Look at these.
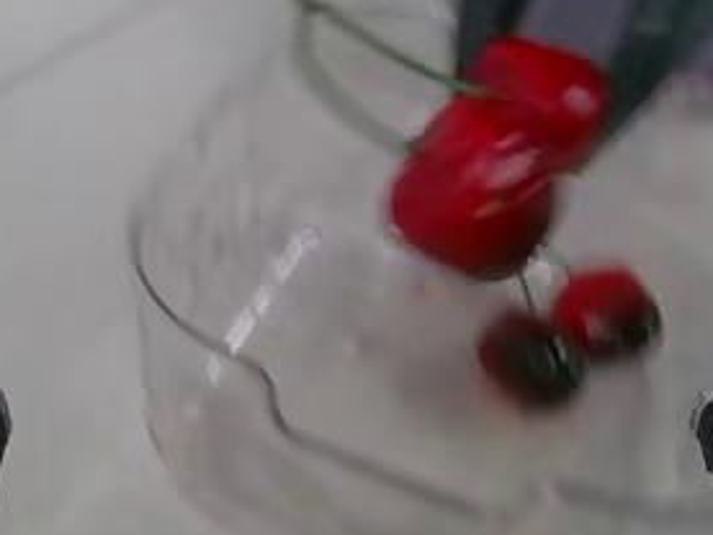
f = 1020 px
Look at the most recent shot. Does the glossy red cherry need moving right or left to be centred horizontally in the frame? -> left
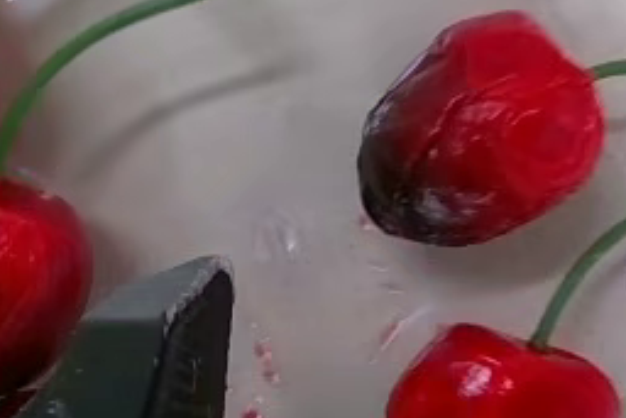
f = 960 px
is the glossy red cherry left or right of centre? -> right
